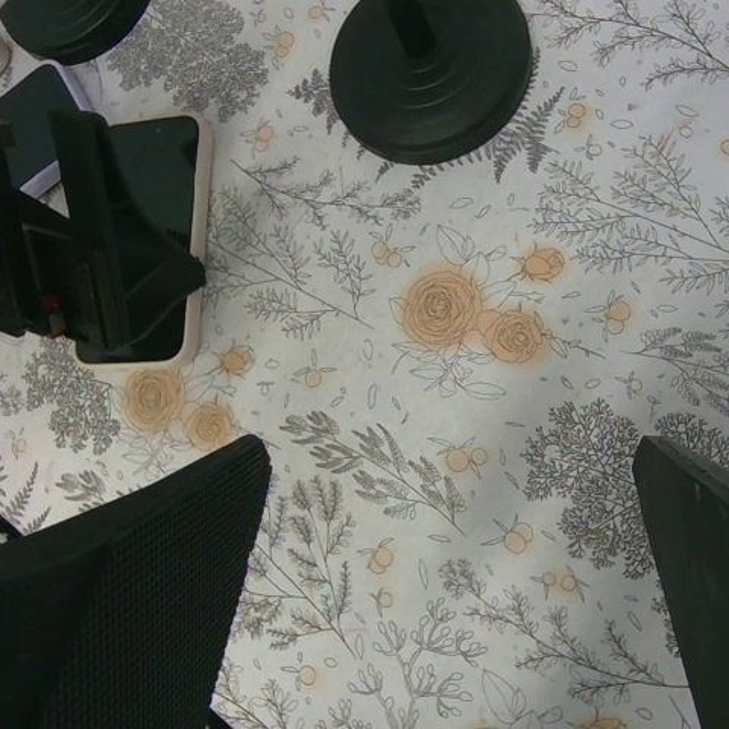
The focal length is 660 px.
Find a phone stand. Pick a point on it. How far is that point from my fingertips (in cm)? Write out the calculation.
Where the fingertips would meet: pixel (452, 453), depth ≈ 14.9 cm
Phone stand: pixel (433, 56), depth ≈ 34.2 cm
Forward = object depth - fingertip depth = 34.2 - 14.9 = 19.3 cm
Right of the fingertips ≈ -1.1 cm
Down from the fingertips ≈ -18.3 cm
Straight-line distance = sqrt(forward^2 + right^2 + down^2) = sqrt(19.3^2 + (-1.1)^2 + (-18.3)^2) = 26.6 cm
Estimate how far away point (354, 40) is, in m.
0.360
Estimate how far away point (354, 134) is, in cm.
35.7
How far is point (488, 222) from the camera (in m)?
0.340
